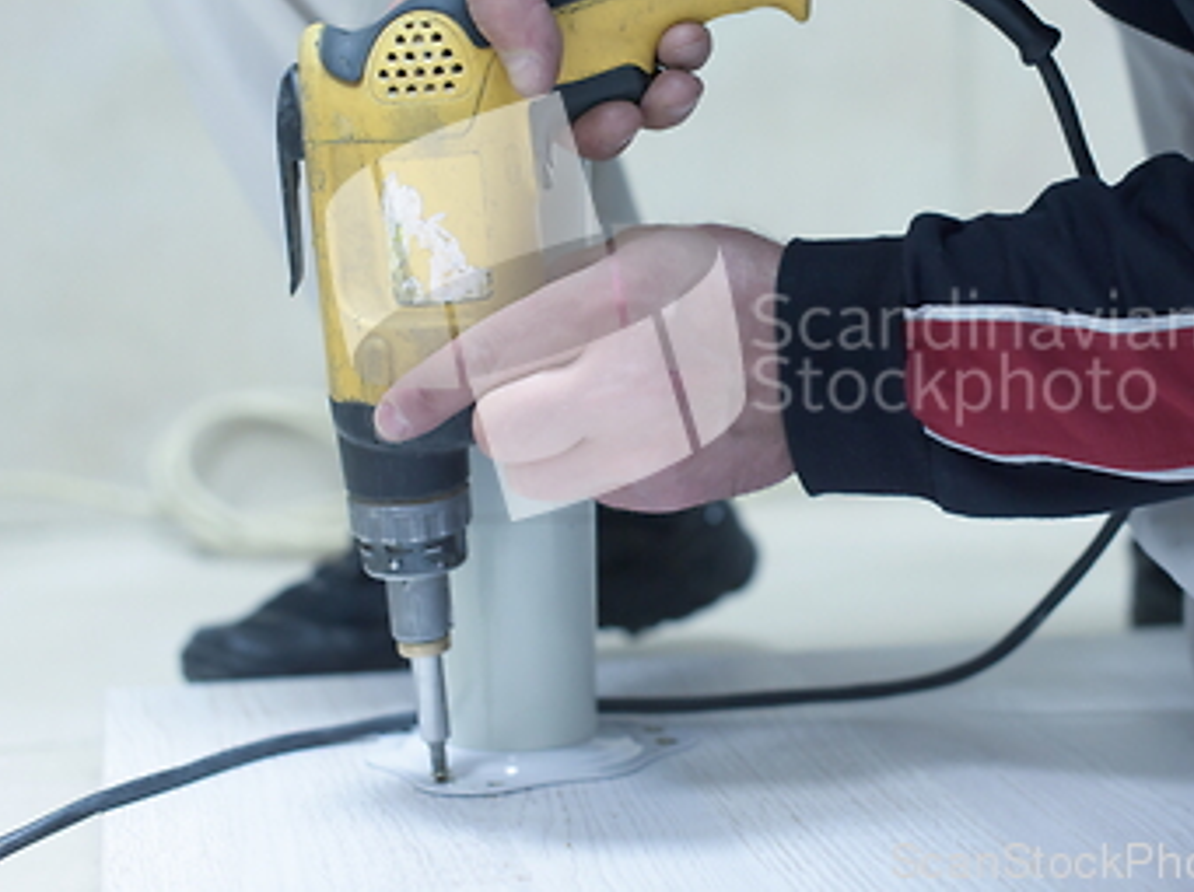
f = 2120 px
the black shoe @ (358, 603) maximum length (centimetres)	28.8
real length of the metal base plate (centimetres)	12.8
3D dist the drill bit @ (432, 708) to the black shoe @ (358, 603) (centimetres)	22.7
